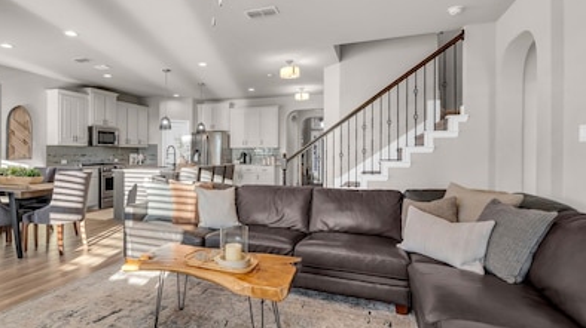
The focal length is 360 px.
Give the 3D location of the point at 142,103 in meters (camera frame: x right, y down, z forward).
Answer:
(-3.93, -1.57, 8.64)

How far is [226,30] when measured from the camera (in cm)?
409

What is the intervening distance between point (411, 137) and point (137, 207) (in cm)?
401

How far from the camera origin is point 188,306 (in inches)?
103

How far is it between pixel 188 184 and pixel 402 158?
291 cm

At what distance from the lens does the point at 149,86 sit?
7217 millimetres

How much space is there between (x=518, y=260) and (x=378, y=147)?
145 inches

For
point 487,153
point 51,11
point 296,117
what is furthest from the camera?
point 296,117

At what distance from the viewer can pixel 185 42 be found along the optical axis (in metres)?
4.38

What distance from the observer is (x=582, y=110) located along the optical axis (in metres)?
2.90

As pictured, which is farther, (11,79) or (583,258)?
(11,79)

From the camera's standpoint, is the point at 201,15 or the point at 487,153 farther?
the point at 487,153

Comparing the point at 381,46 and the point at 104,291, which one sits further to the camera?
the point at 381,46

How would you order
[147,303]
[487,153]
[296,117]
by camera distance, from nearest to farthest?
[147,303] → [487,153] → [296,117]

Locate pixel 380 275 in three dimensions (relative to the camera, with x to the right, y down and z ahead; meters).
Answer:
(0.59, 0.80, 2.78)

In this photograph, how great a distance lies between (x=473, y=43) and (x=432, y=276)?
3.15 metres

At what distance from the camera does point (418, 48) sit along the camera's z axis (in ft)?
18.7

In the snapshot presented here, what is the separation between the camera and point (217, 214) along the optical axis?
343 centimetres

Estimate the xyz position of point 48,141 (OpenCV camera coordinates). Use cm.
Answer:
(-453, -41, 592)

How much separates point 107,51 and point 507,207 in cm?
478

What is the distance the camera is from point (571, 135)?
3.01m

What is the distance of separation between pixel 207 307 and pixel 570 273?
2095 millimetres

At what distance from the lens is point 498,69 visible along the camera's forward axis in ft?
14.0
